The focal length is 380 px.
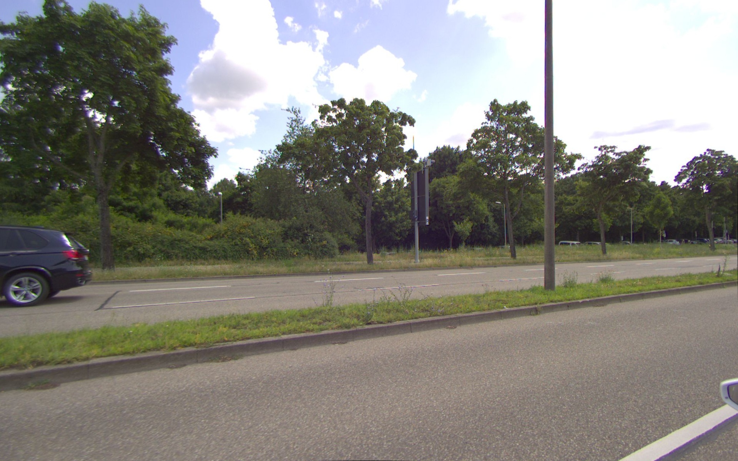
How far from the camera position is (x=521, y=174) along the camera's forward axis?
27.2 meters

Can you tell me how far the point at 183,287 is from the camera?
11391mm

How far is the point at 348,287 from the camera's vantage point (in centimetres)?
1108

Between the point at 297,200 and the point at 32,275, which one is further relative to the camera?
the point at 297,200

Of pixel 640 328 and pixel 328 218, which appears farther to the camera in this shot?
pixel 328 218

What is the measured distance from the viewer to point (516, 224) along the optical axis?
2198 inches

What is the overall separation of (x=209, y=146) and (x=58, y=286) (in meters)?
10.3

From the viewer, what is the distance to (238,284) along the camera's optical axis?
40.1ft

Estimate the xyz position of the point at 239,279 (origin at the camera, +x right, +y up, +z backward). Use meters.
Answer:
(-4.94, -1.67, -14.09)

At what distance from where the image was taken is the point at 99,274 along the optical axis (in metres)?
8.95

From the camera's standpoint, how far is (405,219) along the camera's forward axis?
48.4m

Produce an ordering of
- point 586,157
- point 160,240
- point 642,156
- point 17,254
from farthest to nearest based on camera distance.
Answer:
point 586,157, point 642,156, point 160,240, point 17,254

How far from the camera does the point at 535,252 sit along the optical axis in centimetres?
3060

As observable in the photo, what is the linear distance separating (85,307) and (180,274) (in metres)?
7.61

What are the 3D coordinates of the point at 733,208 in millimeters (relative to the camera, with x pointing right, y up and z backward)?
(50753, 3337, -53178)

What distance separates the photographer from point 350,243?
50.2 m

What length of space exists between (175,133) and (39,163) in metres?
6.53

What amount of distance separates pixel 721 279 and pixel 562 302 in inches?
334

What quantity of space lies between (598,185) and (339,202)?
2218 cm

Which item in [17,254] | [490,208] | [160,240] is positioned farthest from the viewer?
[490,208]

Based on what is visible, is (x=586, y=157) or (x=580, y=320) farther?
(x=586, y=157)

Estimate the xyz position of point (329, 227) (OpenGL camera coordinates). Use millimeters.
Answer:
(-3538, 497, -31553)

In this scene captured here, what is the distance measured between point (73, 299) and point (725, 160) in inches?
2435
